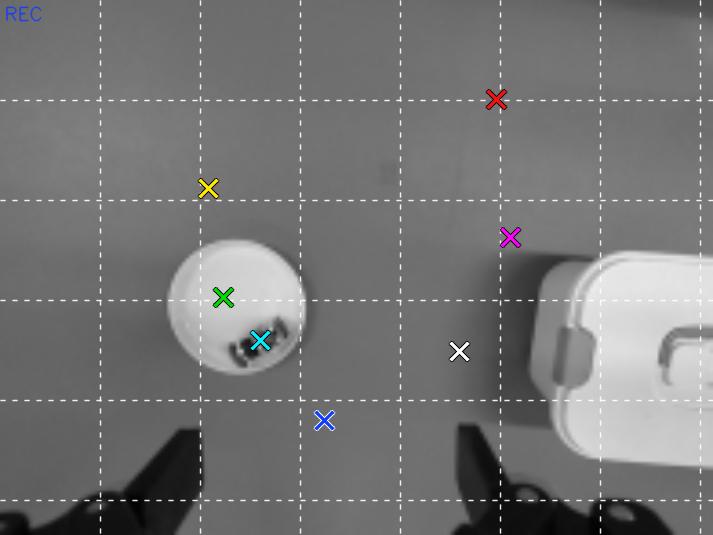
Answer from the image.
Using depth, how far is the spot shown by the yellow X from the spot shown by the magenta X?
41.5 cm
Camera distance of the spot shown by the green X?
59.3 cm
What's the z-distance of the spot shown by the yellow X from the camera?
57.6 cm
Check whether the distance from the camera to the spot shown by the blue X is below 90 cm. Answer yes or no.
yes
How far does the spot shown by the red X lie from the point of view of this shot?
56.8 cm
